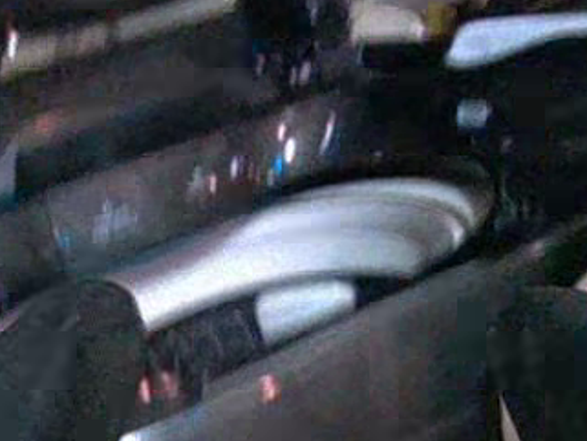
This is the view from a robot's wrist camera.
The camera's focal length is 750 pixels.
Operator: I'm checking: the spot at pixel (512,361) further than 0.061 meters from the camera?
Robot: Yes.
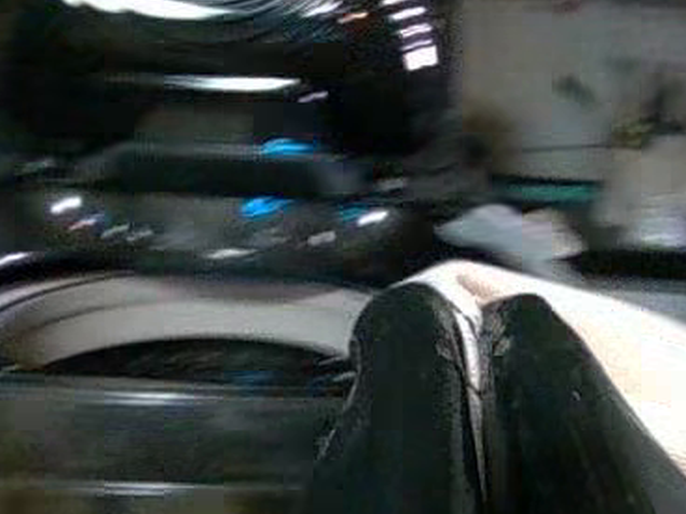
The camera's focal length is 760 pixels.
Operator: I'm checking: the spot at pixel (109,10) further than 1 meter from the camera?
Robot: No.
